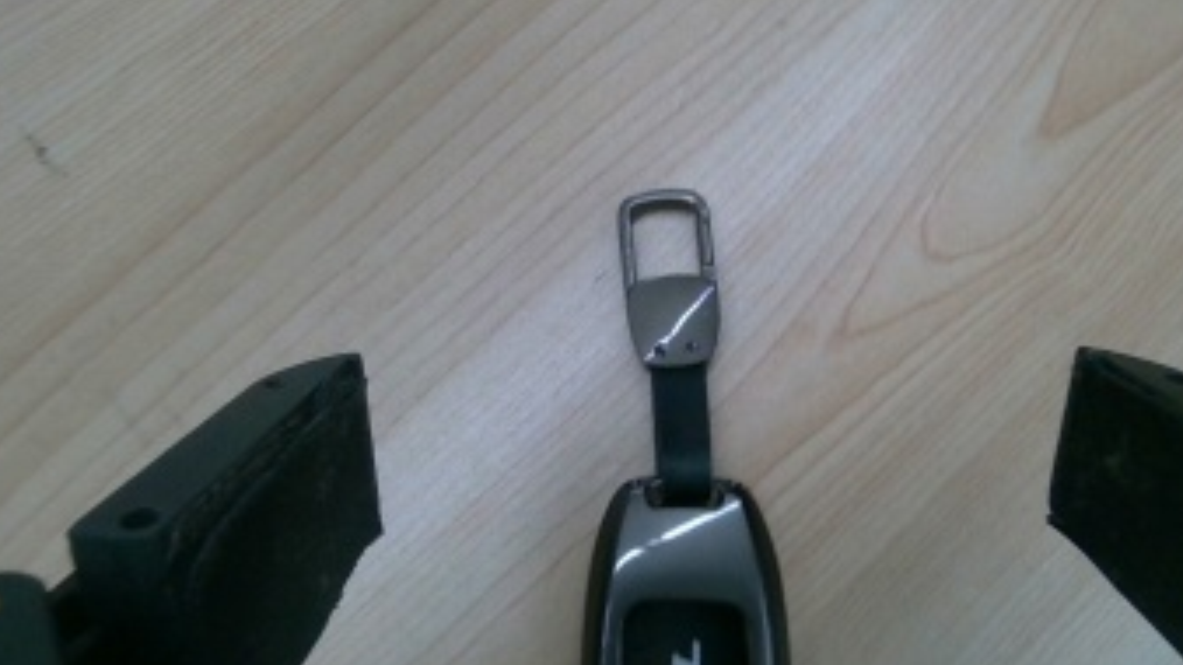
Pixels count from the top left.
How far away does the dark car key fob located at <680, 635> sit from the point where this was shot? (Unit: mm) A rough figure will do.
About 153 millimeters.
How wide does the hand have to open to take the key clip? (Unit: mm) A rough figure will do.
About 21 millimeters.
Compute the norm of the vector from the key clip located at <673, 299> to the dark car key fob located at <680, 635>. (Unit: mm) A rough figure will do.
About 71 millimeters.
